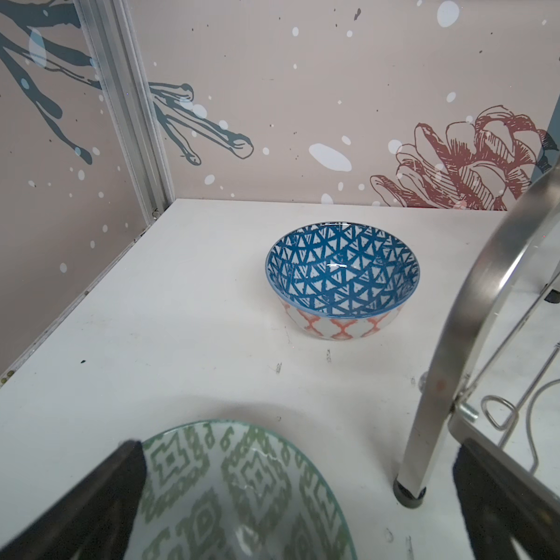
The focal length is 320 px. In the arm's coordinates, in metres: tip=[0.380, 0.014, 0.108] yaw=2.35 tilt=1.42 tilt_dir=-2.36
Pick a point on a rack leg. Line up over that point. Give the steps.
Rack leg: at (412, 485)
Going straight down, the gripper lands at: (298, 540)
Gap right in the picture ≈ 0.058 m
Gap up in the picture ≈ 0.023 m
Picture right, in the arm's axes = (cos(yaw), sin(yaw)) = (cos(2.35), sin(2.35)) = (-0.703, 0.711)
Picture up, in the arm's axes = (-sin(yaw), cos(yaw)) = (-0.711, -0.703)
Move = gap right · picture right + gap up · picture up = 0.058 · (-0.703, 0.711) + 0.023 · (-0.711, -0.703) = (-0.057, 0.025) m
New position = tip + move = (0.380, 0.014) + (-0.057, 0.025) = (0.323, 0.039) m
Length of the move = √((-0.057)² + 0.025²) = 0.062 m
Lined up before moving (within 0.02 m)? 0.062 ≥ 0.02, so no
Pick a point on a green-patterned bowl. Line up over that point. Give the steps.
Green-patterned bowl: at (239, 504)
Going straight down, the gripper lands at: (298, 540)
Gap right in the picture ≈ -0.030 m
Gap up in the picture ≈ 0.017 m
Picture right, in the arm's axes = (cos(yaw), sin(yaw)) = (cos(2.35), sin(2.35)) = (-0.703, 0.711)
Picture up, in the arm's axes = (-sin(yaw), cos(yaw)) = (-0.711, -0.703)
Move = gap right · picture right + gap up · picture up = -0.030 · (-0.703, 0.711) + 0.017 · (-0.711, -0.703) = (0.009, -0.033) m
New position = tip + move = (0.380, 0.014) + (0.009, -0.033) = (0.389, -0.019) m
Length of the move = √(0.009² + (-0.033)²) = 0.034 m
Lined up before moving (within 0.02 m)? 0.034 ≥ 0.02, so no
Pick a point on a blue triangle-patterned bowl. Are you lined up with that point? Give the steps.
Blue triangle-patterned bowl: at (341, 276)
Going straight down, the gripper lands at: (298, 540)
Gap right in the picture ≈ 0.041 m
Gap up in the picture ≈ 0.190 m
Picture right, in the arm's axes = (cos(yaw), sin(yaw)) = (cos(2.35), sin(2.35)) = (-0.703, 0.711)
Picture up, in the arm's axes = (-sin(yaw), cos(yaw)) = (-0.711, -0.703)
Move = gap right · picture right + gap up · picture up = 0.041 · (-0.703, 0.711) + 0.190 · (-0.711, -0.703) = (-0.164, -0.104) m
New position = tip + move = (0.380, 0.014) + (-0.164, -0.104) = (0.216, -0.090) m
Length of the move = √((-0.164)² + (-0.104)²) = 0.194 m
Lined up (within 0.02 m)? 0.194 ≥ 0.02, so no
